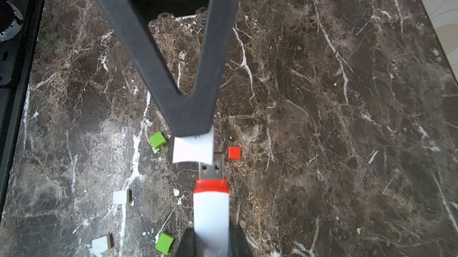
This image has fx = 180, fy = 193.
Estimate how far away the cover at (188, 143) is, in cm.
7.8
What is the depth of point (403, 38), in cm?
33.1
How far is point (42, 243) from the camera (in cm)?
22.2
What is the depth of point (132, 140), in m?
0.259
